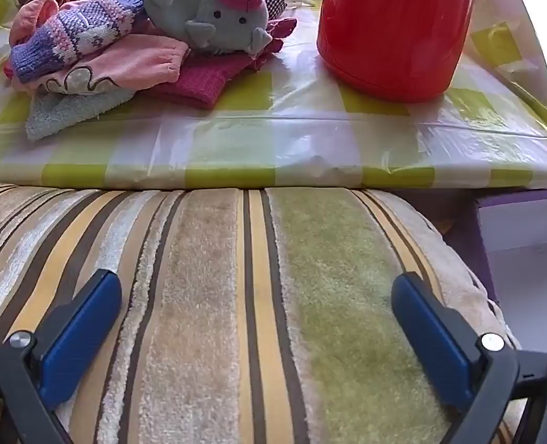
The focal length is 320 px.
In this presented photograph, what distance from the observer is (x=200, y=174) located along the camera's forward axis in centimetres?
19.6

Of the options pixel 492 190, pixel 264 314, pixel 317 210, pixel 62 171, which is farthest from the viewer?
pixel 492 190

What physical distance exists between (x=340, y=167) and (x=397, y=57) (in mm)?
102

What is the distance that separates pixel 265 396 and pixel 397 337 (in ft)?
0.16

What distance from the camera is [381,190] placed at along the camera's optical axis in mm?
207

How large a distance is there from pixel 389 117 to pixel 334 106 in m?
0.04

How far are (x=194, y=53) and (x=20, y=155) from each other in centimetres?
17.2

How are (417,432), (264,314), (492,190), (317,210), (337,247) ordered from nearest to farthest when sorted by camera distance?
(417,432) < (264,314) < (337,247) < (317,210) < (492,190)

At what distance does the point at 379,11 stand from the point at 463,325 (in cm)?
20.8

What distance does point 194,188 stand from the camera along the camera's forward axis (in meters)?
0.20

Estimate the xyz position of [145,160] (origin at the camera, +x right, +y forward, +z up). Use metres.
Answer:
(-0.085, 0.199, 0.040)

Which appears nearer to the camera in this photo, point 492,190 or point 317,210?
point 317,210

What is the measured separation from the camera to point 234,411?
0.08m

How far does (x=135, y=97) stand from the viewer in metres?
0.23

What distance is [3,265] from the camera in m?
0.11

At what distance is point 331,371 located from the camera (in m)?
0.09

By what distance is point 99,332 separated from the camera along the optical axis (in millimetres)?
88

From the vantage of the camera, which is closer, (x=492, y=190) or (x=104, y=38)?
(x=104, y=38)

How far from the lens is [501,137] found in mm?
231

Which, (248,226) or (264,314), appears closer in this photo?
(264,314)

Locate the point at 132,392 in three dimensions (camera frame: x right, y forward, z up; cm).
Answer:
(-3.9, 7.8, -5.1)

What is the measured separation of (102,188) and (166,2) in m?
0.15

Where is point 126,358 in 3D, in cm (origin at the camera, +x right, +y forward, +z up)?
(-4.5, 8.8, -4.5)
